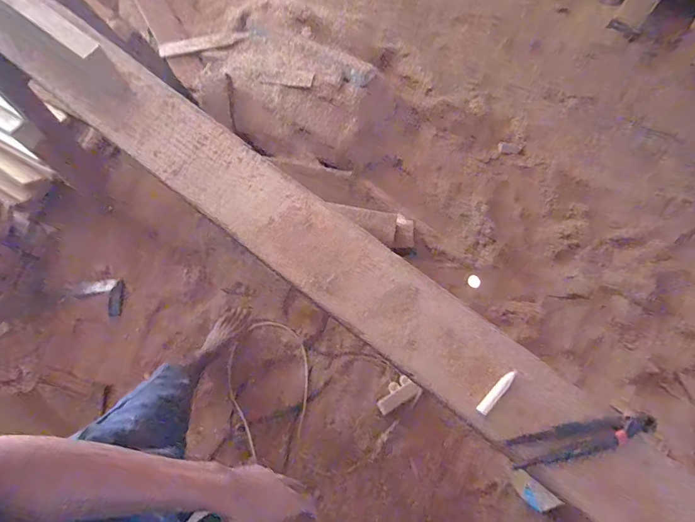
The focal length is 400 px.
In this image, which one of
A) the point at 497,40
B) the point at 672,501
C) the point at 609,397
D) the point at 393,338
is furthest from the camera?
the point at 497,40

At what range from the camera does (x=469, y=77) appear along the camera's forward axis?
5.853ft

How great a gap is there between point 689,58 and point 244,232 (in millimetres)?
2215

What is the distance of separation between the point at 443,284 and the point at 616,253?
0.76m

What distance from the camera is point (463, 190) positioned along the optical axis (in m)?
1.49

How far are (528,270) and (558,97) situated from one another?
2.709 feet

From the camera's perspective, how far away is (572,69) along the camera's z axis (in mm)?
1819

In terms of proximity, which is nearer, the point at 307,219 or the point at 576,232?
the point at 307,219

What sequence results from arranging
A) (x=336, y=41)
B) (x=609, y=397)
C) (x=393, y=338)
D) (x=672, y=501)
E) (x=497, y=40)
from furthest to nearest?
(x=497, y=40), (x=336, y=41), (x=609, y=397), (x=672, y=501), (x=393, y=338)

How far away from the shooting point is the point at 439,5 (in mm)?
1975

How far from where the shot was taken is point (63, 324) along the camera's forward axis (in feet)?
4.36

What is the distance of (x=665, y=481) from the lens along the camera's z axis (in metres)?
1.23

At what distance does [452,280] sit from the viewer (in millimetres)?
1429

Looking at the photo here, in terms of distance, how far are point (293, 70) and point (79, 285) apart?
3.545 ft

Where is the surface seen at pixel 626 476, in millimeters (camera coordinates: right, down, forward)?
(926, 715, 1330)

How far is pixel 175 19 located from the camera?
1679 millimetres

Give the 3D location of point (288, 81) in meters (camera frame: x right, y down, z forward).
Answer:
(-0.219, -0.667, 1.492)

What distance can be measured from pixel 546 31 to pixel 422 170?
3.372 feet

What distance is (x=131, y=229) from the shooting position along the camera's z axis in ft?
4.70

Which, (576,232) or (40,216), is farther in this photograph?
(576,232)

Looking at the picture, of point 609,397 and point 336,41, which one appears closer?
point 609,397

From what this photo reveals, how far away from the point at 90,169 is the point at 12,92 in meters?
0.42

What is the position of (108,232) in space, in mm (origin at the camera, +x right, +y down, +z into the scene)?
(-840, -101, 1409)
